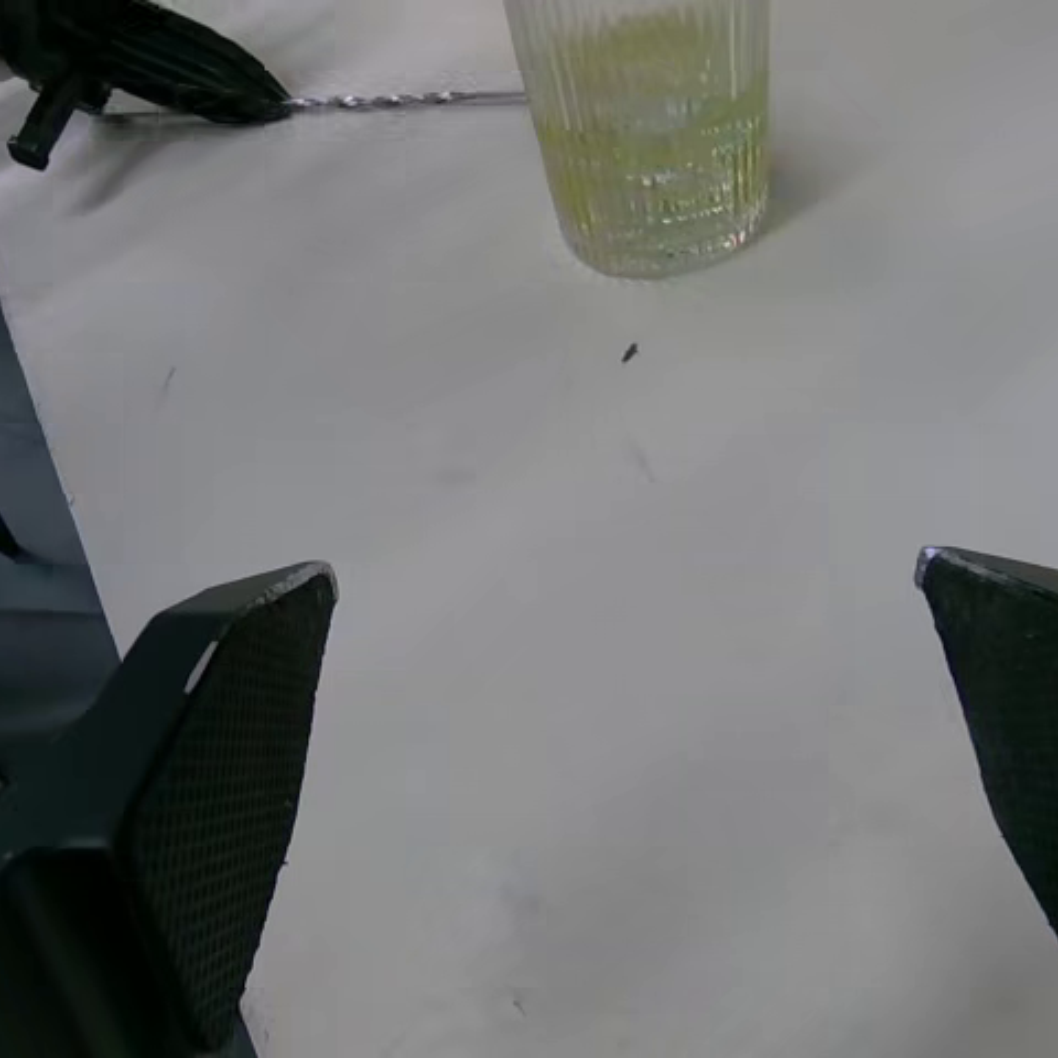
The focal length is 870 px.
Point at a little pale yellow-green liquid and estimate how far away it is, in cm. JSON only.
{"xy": [651, 100], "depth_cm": 22.0}
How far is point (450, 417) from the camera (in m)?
0.25
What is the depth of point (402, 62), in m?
0.36
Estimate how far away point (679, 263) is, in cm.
26.4
